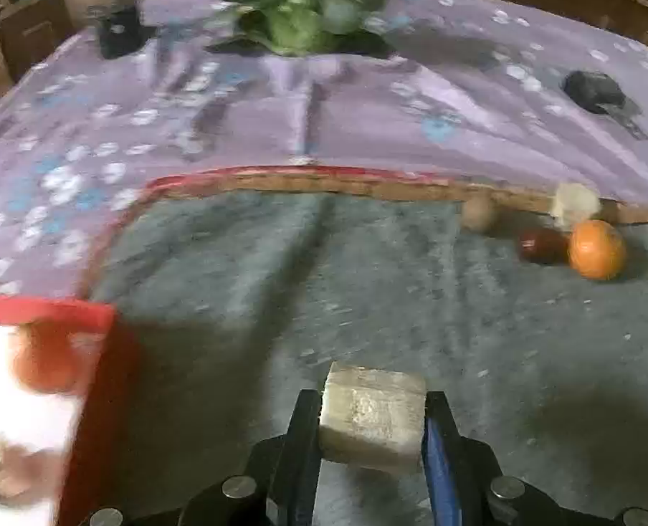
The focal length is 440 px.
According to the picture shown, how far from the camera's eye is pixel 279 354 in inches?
7.27

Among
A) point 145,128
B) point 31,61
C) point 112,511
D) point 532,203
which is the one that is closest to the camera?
point 112,511

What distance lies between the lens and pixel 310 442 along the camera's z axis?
94 millimetres

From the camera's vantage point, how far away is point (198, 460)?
0.154 m

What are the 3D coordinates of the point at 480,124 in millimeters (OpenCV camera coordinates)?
(114, -105, 303)

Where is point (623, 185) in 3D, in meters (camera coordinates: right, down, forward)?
(0.212, -0.060, 0.260)

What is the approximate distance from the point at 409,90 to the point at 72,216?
10.65 inches

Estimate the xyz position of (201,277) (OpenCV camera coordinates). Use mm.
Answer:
(-60, 7, 213)

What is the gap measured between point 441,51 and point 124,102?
0.305m

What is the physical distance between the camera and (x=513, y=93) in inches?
13.52

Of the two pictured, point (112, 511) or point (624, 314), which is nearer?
point (112, 511)

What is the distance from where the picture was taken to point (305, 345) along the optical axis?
18.8 centimetres

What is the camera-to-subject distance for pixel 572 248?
203 millimetres

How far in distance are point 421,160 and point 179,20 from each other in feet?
1.356

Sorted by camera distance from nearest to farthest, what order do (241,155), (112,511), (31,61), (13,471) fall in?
(112,511), (13,471), (241,155), (31,61)

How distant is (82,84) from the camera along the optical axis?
395 mm

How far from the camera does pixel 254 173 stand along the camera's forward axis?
25.2cm

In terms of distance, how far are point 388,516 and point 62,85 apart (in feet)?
1.637

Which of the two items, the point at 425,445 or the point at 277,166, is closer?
the point at 425,445

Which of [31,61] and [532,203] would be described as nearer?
[532,203]

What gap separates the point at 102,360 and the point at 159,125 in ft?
0.727

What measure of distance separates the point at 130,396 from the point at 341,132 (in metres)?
0.213

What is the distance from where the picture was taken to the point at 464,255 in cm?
21.7
